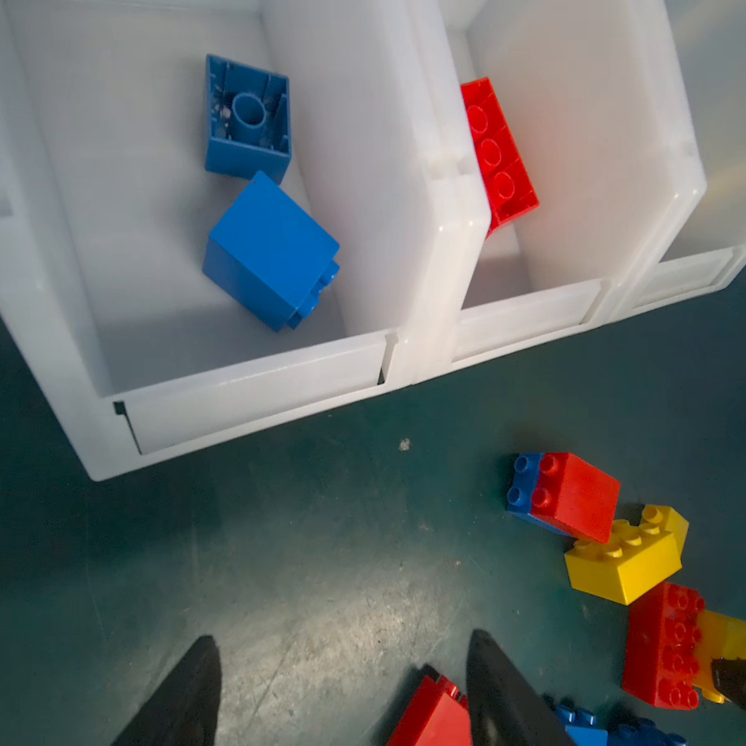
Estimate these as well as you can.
### Stitching this image onto the left end of a panorama, would the blue lego at column 247, row 112 sit nearer the stitch line than the far edge?
no

### Which way in the image would the blue brick at column 525, row 480 need to slide to cover the blue lego at column 247, row 112, right or left?
left

### Would nudging the camera rightward bring the blue brick at column 525, row 480 closer to the middle of the view?
yes

### If the gripper moved left, as seen from its wrist camera, would that carry it toward the red lego at column 513, row 198?
no

### Suppose the arm on whichever side of the frame is closer handles the red lego at column 513, row 198. Is that the left-side arm?
no

